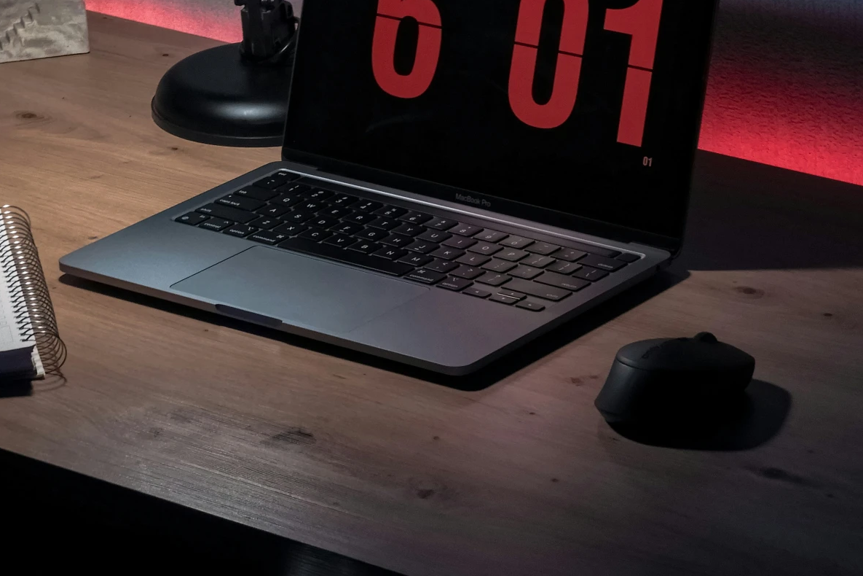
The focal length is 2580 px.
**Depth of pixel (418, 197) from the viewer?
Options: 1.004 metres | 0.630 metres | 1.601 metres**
1.601 metres

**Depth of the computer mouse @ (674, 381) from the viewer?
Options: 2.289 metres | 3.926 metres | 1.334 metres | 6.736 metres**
1.334 metres

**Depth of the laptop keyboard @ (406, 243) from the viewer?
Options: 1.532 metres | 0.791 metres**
1.532 metres

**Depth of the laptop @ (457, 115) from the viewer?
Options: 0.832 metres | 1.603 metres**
1.603 metres

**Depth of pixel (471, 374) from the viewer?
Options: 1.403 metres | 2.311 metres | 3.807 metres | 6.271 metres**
1.403 metres

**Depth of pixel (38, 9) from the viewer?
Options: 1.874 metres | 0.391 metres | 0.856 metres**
1.874 metres

